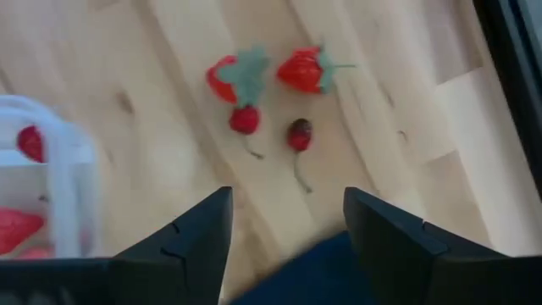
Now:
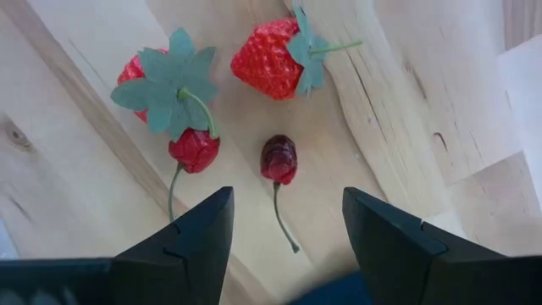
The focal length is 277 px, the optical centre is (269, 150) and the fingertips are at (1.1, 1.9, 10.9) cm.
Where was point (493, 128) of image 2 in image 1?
[437, 132]
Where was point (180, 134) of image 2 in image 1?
[242, 106]
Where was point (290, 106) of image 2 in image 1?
[310, 101]
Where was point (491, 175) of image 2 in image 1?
[438, 165]
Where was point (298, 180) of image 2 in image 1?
[311, 151]
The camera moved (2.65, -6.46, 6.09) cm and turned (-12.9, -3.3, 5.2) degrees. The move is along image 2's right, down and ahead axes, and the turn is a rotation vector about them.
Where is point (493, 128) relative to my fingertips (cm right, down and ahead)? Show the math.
In image 1: (437, 132)
Lens distortion: small
Corrected for the turn = (437, 132) rotated by (12.9, 3.3, -5.2) degrees = (463, 48)
Shift in y = 48 - 128 = -80 px
Pixels from centre = 48 - 150 = -102 px
Depth = (focal length * move down - pixels from centre * move ahead) / shift = (277 * (-6.46) - (-102) * 6.09) / (-80) = (-1789.42 - (-621.18)) / (-80) = -1168.24 / (-80) = 14.6 cm
Right of the camera = (x - centre x) * depth / focal length = (493 - 269) * 14.6 / 277 = 11.8 cm
Down from the camera = (y - centre y) * depth / focal length = (128 - 150) * 14.6 / 277 = -1.2 cm
From the fingertips = (right, down, depth) - fingertips = (11.8, -1.2, 14.6) - (1.1, 1.9, 10.9) = (10.7, -3.1, 3.7) cm
Between the fingers? no
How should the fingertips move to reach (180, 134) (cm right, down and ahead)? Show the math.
In image 1: (242, 106)
Lens distortion: small
Corrected for the turn = (242, 106) rotated by (12.9, 3.3, -5.2) degrees = (250, 41)
Shift in y = 41 - 134 = -93 px
Pixels from centre = 41 - 150 = -109 px
Depth = (focal length * move down - pixels from centre * move ahead) / shift = (277 * (-6.46) - (-109) * 6.09) / (-93) = (-1789.42 - (-663.81)) / (-93) = -1125.61 / (-93) = 12.1 cm
Right of the camera = (x - centre x) * depth / focal length = (180 - 269) * 12.1 / 277 = -3.9 cm
Down from the camera = (y - centre y) * depth / focal length = (134 - 150) * 12.1 / 277 = -0.7 cm
From the fingertips = (right, down, depth) - fingertips = (-3.9, -0.7, 12.1) - (1.1, 1.9, 10.9) = (-5.0, -2.6, 1.2) cm
Between the fingers? no
